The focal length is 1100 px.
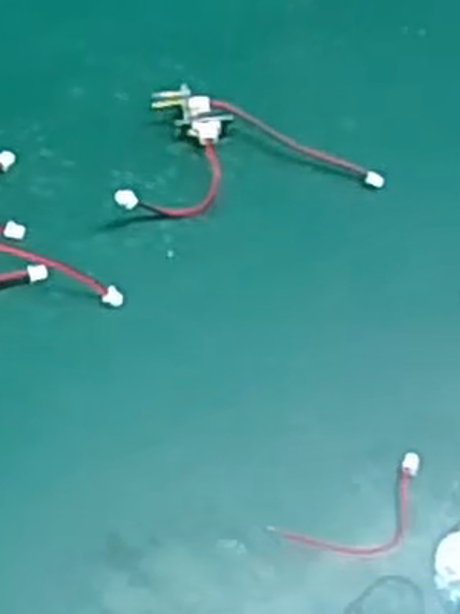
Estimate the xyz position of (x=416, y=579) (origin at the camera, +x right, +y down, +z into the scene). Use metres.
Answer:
(0.046, 0.068, 0.279)

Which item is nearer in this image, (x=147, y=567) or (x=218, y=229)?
(x=147, y=567)

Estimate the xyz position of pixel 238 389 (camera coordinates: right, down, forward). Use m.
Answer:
(0.002, 0.022, 0.293)

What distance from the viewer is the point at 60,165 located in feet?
1.04

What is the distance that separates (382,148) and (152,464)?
0.12 meters

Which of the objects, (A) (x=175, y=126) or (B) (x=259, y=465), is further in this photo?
(A) (x=175, y=126)

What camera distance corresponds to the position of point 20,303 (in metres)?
0.30

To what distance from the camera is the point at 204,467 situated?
28.4 centimetres

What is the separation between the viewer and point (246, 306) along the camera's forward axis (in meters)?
0.30

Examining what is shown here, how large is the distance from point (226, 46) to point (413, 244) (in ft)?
0.28

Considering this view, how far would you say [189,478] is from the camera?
0.925 ft

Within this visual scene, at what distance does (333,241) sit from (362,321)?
25 mm

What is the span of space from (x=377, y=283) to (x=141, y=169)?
75 millimetres

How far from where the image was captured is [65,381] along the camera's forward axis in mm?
290

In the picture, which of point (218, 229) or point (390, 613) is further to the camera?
point (218, 229)

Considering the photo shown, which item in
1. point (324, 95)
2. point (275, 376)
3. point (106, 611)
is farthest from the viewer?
point (324, 95)

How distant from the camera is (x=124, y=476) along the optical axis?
282mm

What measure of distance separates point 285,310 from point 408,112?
7.6 cm

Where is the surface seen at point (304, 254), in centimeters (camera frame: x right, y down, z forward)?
(2.1, -1.5, 31.2)

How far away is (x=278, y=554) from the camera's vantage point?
0.906ft

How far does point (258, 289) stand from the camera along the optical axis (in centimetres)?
30.6

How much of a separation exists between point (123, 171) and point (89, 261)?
0.103ft

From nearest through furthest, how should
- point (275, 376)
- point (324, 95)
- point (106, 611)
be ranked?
point (106, 611) → point (275, 376) → point (324, 95)
